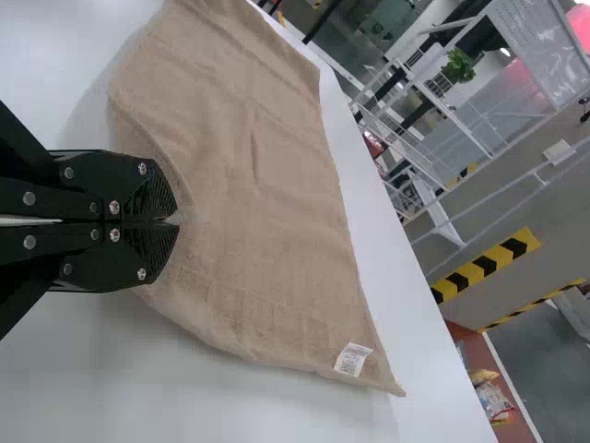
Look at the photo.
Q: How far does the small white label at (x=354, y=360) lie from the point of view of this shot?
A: About 0.323 metres.
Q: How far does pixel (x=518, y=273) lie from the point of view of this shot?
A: About 2.196 metres.
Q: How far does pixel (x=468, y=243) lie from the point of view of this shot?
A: About 2.179 metres.
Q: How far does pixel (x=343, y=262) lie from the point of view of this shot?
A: About 0.411 metres.
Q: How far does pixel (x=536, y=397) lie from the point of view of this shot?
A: About 2.759 metres.
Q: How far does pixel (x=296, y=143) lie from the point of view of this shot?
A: About 0.527 metres.
